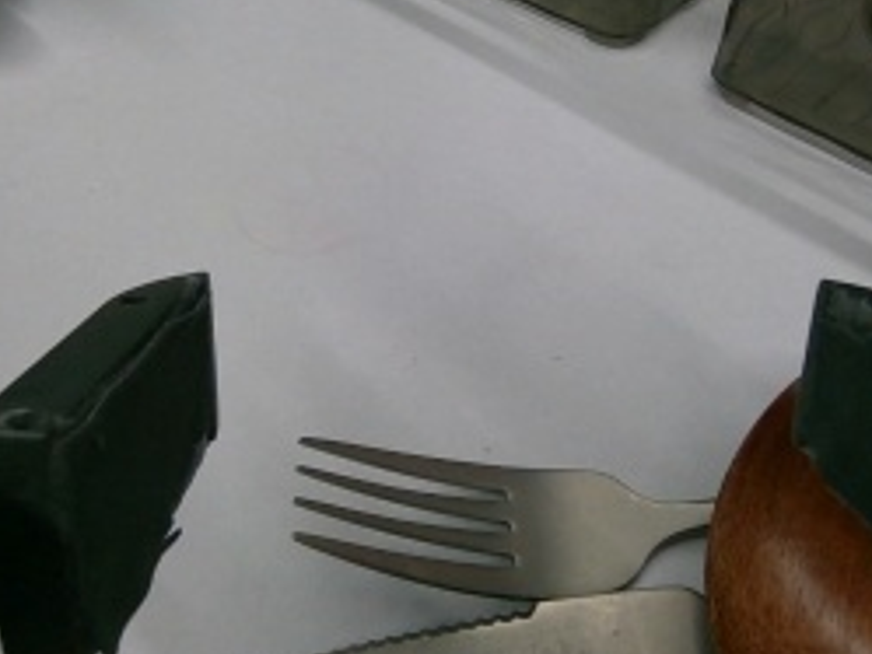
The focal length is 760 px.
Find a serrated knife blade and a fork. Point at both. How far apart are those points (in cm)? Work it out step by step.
Serrated knife blade: pixel (628, 634), depth ≈ 12.1 cm
Fork: pixel (569, 533), depth ≈ 13.2 cm
Difference in the image plane ≈ 1.4 cm
Depth difference = 13.2 − 12.1 = 1.1 cm
Total distance = √(difference in the image plane² + depth difference²) = √(1.4² + 1.1²) = 1.8 cm
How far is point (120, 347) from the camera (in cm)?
7.1
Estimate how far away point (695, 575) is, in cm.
12.8
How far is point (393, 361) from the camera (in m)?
0.160
